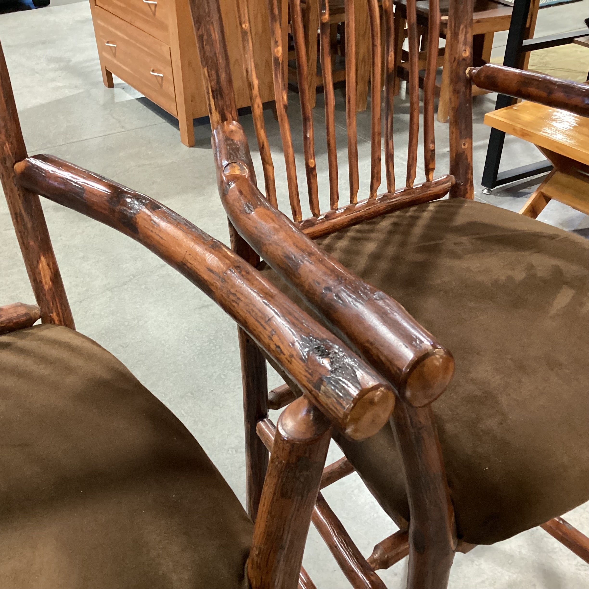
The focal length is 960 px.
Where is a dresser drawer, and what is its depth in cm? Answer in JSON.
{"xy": [136, 58], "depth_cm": 326.5}
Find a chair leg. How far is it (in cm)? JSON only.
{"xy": [252, 417], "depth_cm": 146.5}
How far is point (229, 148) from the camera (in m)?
1.24
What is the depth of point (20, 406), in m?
1.17
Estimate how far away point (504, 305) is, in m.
1.26
